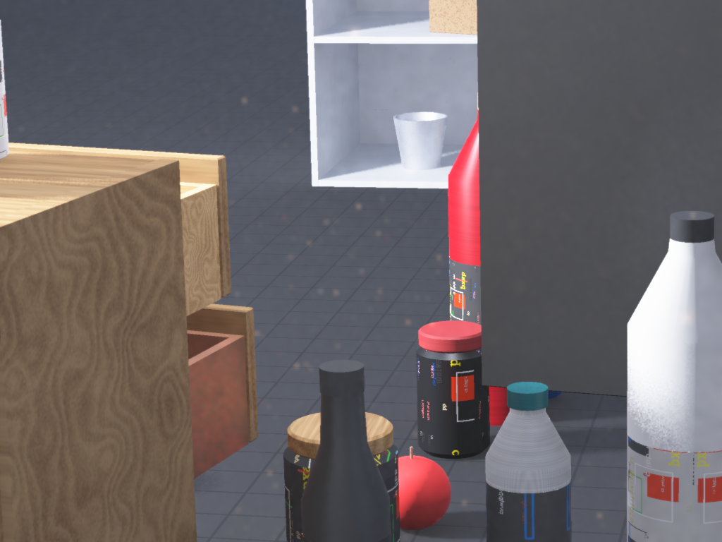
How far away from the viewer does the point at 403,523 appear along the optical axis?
179.2cm

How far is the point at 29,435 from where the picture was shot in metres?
1.299

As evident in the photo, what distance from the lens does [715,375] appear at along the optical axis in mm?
1491

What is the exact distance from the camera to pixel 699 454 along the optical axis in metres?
1.503

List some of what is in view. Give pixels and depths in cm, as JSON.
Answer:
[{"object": "jar", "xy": [451, 391], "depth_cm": 196.5}]

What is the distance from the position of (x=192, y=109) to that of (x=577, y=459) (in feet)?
6.684

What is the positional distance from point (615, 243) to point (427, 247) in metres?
1.142

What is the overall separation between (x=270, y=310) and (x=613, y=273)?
2.938 ft

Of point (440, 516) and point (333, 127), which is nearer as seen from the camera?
point (440, 516)

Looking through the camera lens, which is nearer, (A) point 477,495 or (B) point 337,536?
(B) point 337,536

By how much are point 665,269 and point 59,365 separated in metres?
0.436

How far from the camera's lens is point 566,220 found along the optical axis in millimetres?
1679

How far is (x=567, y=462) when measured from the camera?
1597mm

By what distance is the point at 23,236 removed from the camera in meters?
1.277

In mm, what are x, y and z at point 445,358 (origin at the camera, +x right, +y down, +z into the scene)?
(75, 78, 1960)

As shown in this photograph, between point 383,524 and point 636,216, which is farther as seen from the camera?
point 636,216

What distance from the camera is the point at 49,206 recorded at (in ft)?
4.286

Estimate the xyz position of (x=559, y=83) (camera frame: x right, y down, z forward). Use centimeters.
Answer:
(15.0, -14.1, 165.6)
